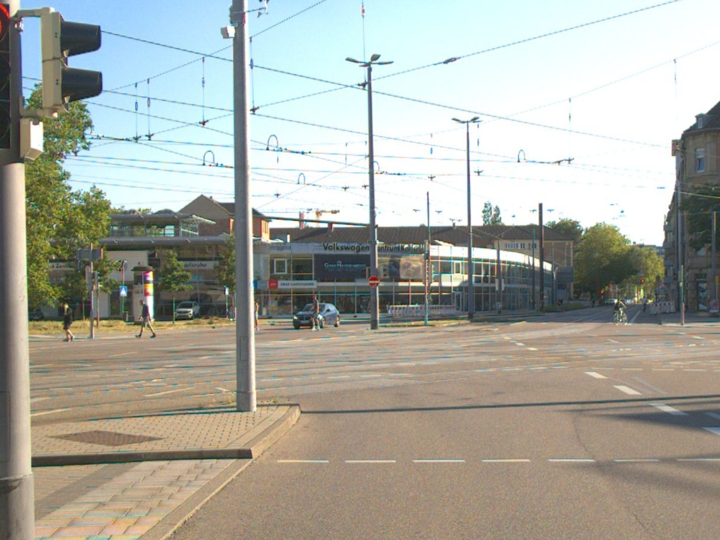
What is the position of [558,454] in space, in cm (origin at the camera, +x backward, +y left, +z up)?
(-1083, -212, -188)

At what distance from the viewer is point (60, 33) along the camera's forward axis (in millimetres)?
6303

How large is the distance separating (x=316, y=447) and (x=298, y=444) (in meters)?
0.24

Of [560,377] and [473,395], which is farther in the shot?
[560,377]

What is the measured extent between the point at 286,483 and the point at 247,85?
6.50 meters

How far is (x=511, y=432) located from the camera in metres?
12.5

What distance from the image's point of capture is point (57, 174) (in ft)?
240

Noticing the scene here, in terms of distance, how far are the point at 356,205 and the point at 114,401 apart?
35.2m

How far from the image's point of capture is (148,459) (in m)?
10.1

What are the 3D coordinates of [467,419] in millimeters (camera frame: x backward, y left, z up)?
(-13961, -1473, -1950)

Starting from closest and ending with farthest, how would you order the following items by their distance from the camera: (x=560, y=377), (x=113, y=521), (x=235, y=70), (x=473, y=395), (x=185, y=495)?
(x=113, y=521), (x=185, y=495), (x=235, y=70), (x=473, y=395), (x=560, y=377)

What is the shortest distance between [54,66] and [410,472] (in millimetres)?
4974

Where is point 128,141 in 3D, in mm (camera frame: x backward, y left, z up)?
(-25845, 5658, 2991)

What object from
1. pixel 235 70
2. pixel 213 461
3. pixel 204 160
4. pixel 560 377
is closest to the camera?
pixel 213 461

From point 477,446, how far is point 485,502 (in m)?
3.25

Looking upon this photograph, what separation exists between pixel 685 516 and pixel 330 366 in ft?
58.7

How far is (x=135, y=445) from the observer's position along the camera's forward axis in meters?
10.7

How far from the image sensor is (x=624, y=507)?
790 cm

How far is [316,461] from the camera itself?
10183 millimetres

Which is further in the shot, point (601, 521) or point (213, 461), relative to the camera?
point (213, 461)

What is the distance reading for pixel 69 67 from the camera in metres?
6.32

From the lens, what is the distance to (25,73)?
6.42 meters

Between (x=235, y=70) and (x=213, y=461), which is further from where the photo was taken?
(x=235, y=70)
